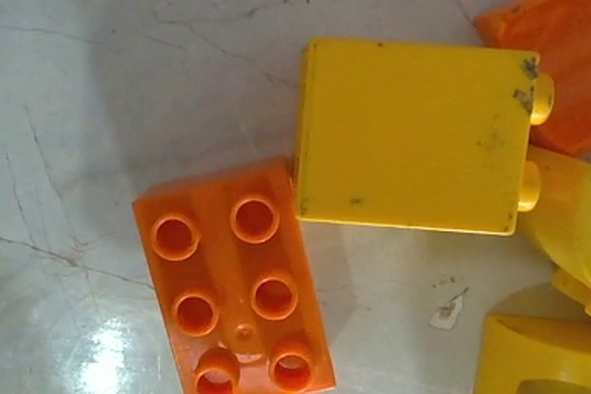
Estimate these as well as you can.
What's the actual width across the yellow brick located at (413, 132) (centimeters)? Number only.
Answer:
3.8
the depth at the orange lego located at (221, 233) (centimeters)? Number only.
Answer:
12.1
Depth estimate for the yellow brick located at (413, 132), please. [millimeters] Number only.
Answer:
103
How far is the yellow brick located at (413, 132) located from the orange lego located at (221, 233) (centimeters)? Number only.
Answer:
4.2
